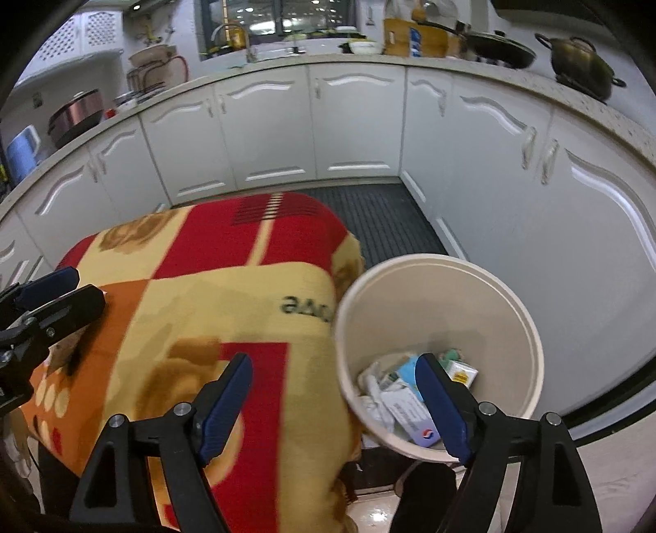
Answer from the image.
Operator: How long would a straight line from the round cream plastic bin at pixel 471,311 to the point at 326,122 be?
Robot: 113.3 cm
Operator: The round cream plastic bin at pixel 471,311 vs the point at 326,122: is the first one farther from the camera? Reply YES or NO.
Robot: NO
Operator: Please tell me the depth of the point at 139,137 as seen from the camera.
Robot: 85.2 cm
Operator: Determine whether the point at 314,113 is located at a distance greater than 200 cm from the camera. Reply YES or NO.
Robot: NO
